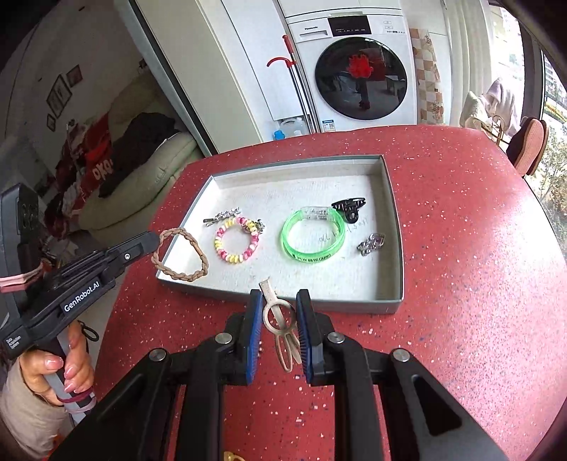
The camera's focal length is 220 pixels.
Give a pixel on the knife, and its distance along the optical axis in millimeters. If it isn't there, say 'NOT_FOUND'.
NOT_FOUND
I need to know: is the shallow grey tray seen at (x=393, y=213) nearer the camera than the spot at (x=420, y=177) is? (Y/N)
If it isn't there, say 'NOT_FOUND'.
Y
